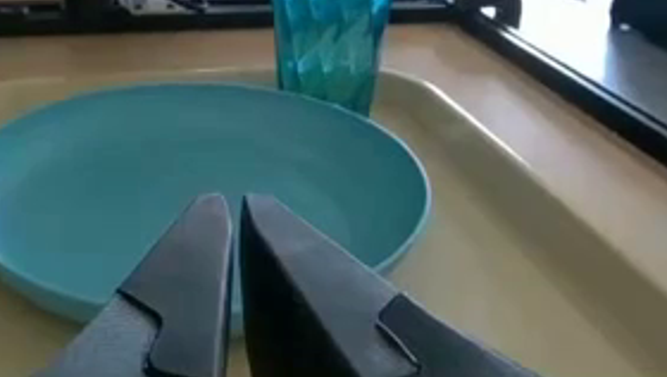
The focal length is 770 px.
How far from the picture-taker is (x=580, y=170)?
0.582 metres

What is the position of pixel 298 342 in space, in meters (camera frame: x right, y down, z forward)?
(-0.004, 0.015, 0.080)

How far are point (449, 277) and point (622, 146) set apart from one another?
0.283 meters

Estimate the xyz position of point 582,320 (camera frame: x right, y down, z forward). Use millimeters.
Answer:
(108, 58, 386)

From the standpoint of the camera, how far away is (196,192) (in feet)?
1.525

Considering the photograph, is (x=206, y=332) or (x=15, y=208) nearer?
(x=206, y=332)

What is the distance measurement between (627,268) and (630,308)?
2.6 centimetres

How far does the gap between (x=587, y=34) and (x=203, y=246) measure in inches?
164.53

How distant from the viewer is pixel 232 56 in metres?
0.741

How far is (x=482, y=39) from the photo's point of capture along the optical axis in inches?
33.36

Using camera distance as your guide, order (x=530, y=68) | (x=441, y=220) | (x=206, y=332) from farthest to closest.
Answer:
(x=530, y=68) > (x=441, y=220) > (x=206, y=332)

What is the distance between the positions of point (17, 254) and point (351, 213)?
0.182 metres

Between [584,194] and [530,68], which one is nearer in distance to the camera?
[584,194]

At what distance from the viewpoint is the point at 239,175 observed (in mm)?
488

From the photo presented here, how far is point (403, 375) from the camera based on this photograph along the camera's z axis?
0.066 metres

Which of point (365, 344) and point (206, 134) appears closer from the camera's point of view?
point (365, 344)

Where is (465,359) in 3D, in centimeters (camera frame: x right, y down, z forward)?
(1.0, 1.4, 7.0)

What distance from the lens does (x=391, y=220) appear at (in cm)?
41.6

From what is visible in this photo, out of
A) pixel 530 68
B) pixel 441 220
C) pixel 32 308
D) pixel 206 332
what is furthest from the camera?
pixel 530 68

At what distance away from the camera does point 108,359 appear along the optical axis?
0.206ft

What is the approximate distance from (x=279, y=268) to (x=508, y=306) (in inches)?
12.48

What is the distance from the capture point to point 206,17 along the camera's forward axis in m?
0.811
